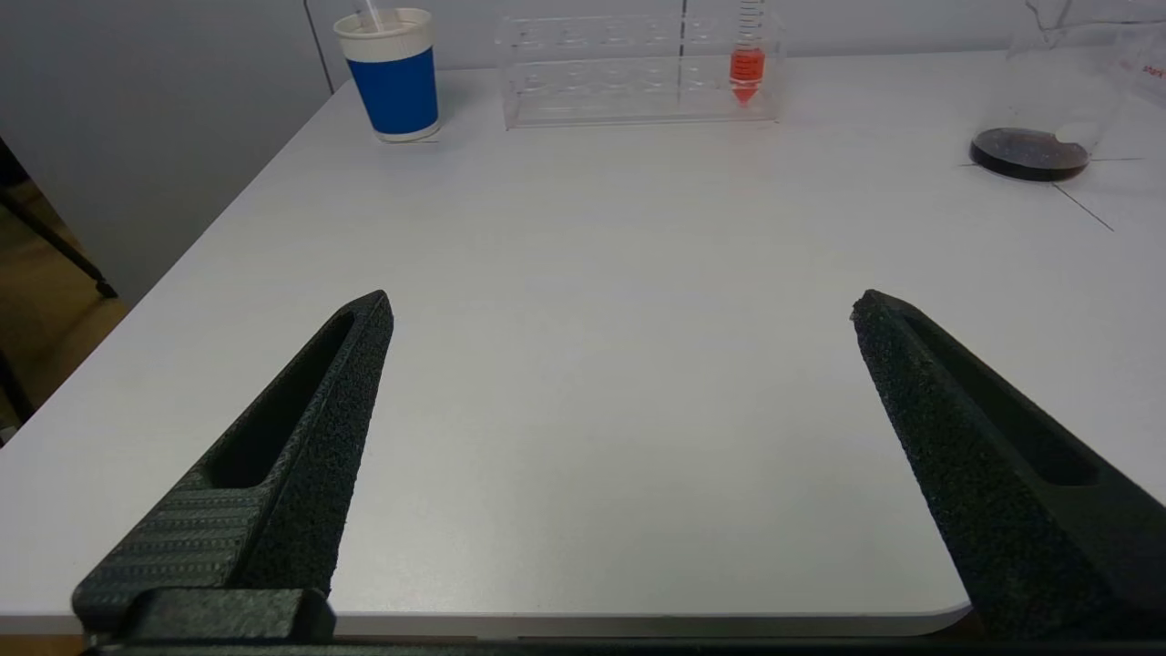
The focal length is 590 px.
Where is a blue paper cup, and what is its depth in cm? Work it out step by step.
Pixel: (390, 56)
Opposite edges: (355, 81), (433, 71)
Size in the image = √((433 − 355)² + (81 − 71)²) = 79 px
Physical size ≈ 6.3 cm
Distance = focal length × physical size / size in the image = 590 × 6.3 / 79 = 47.1 cm
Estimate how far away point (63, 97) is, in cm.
70.2
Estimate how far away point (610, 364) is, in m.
0.30
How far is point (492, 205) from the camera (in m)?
0.42
